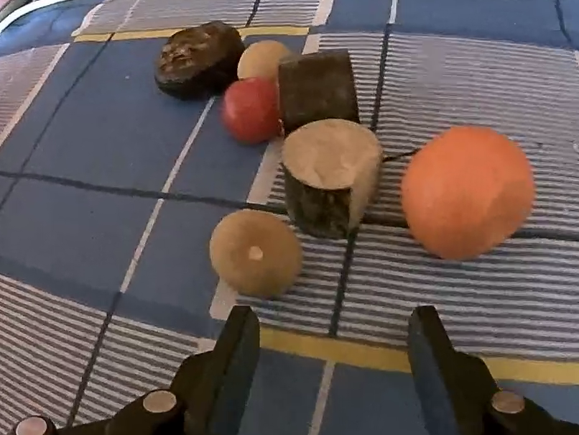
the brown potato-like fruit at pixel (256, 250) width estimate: 27mm
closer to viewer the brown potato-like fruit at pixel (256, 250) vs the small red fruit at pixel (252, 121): the brown potato-like fruit
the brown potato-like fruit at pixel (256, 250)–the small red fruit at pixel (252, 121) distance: 60mm
